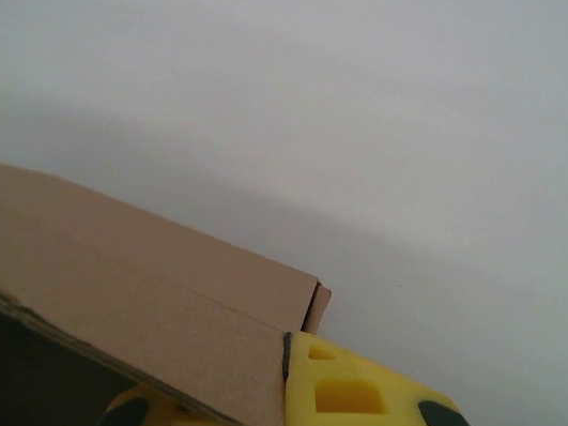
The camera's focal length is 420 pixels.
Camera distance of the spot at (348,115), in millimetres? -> That's 275 millimetres.
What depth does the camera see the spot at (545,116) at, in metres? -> Roughly 0.282 metres from the viewpoint.
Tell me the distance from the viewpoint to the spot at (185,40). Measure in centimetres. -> I'd say 30.7 centimetres.
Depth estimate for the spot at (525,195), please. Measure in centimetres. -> Maybe 24.8 centimetres.
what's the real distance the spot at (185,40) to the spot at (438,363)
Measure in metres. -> That's roughly 0.271 metres.
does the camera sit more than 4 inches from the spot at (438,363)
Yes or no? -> Yes.
